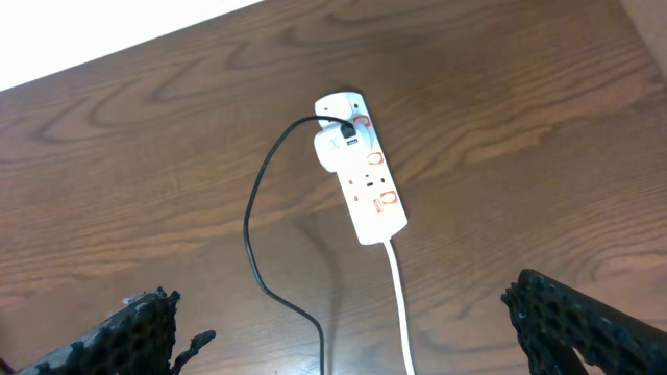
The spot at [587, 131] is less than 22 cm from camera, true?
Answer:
nope
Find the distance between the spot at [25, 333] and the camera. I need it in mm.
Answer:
roughly 471 mm
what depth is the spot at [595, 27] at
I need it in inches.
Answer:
roughly 18.4 in
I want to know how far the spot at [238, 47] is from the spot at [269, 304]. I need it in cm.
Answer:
roughly 38.7 cm
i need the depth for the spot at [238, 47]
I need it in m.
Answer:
roughly 0.526 m
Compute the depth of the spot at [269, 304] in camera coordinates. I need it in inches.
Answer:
roughly 17.4 in
